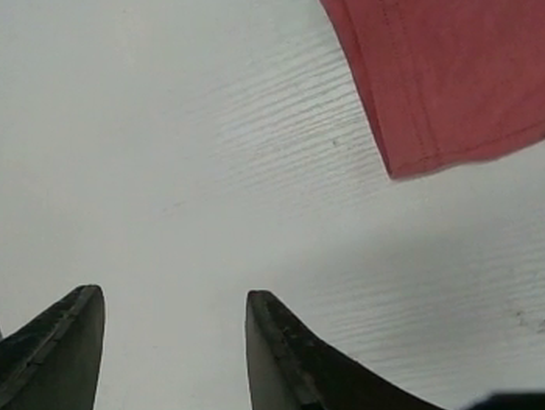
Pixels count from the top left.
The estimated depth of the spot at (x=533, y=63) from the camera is 0.26 metres.
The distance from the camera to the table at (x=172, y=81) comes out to 0.31 metres.
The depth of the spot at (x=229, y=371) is 0.31 metres.
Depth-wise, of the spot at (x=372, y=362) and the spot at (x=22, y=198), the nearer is the spot at (x=372, y=362).
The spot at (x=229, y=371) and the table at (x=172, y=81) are 0.15 metres apart.
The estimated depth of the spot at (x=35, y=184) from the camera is 0.33 metres.
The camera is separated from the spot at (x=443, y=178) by 0.28 metres.
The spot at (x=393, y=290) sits 0.29 metres from the camera.
